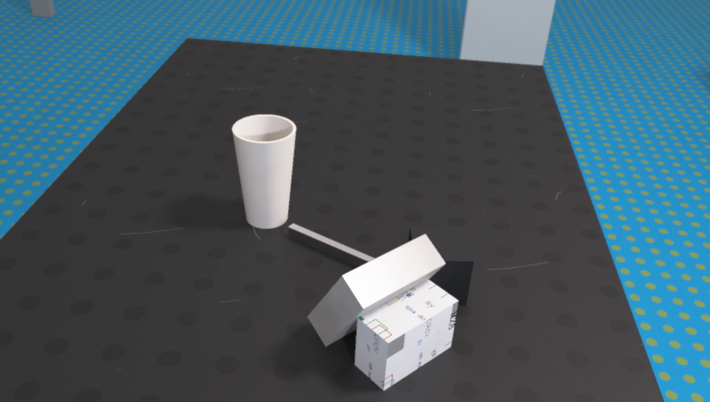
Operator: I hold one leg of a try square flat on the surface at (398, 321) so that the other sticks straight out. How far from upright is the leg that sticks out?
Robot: 0 deg.
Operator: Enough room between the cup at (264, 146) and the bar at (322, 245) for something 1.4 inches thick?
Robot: No.
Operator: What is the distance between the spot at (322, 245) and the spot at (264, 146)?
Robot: 4.8 inches.
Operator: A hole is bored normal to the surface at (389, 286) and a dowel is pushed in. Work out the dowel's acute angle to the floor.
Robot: 59 deg.
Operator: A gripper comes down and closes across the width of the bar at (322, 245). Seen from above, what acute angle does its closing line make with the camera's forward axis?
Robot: 33 deg.
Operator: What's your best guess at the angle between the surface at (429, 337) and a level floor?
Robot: 90 deg.
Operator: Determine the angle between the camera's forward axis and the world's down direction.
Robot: 57 deg.
